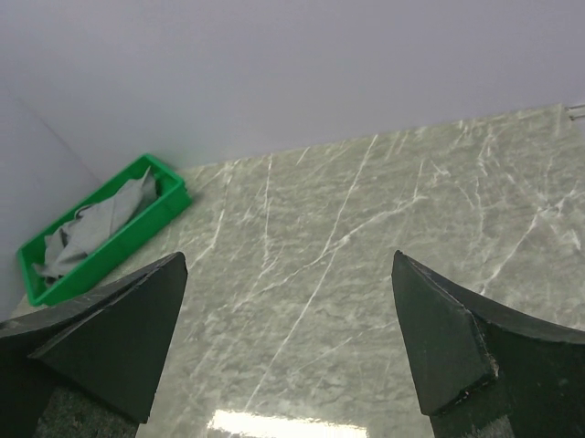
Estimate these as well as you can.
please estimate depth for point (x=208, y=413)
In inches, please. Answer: Around 18.6 inches.
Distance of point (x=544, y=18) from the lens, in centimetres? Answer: Estimated at 53.5 centimetres.
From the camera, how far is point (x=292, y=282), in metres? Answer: Roughly 0.568 metres from the viewpoint.
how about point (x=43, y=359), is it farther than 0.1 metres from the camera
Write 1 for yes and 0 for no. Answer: 0
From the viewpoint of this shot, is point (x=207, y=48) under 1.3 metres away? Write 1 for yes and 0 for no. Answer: 1
